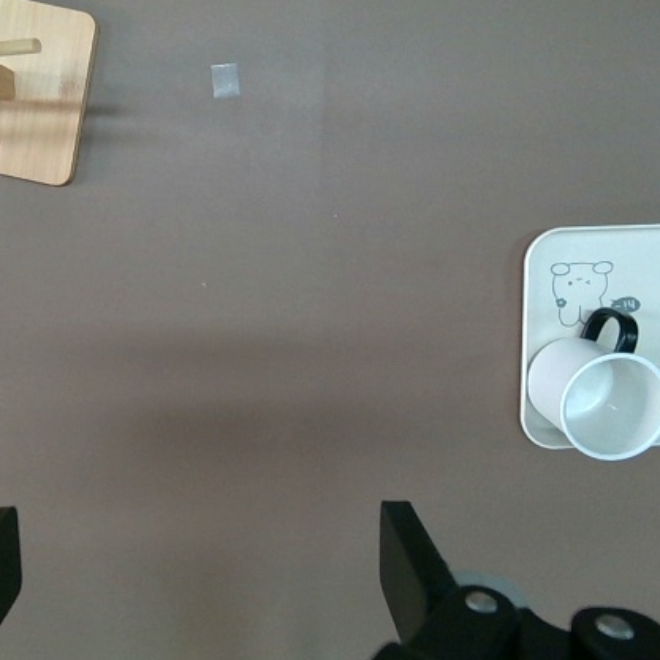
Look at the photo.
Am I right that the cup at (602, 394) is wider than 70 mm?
yes

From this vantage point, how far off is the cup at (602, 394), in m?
about 0.594 m

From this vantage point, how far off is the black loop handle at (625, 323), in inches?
about 20.8 in

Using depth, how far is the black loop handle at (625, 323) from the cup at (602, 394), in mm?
about 100 mm

